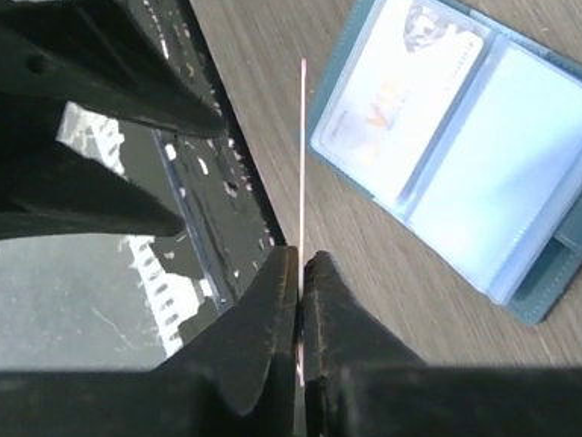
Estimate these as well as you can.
Roughly how far is pixel <100, 35> from pixel <555, 75> in the actual scene in centimeters?
=> approximately 18.5cm
what is distance of pixel <100, 35> to the camera
Report lengths in centimeters.
=> approximately 26.8cm
Find the depth of pixel <510, 307>. Report lengths in centimeters.
=> approximately 28.7cm
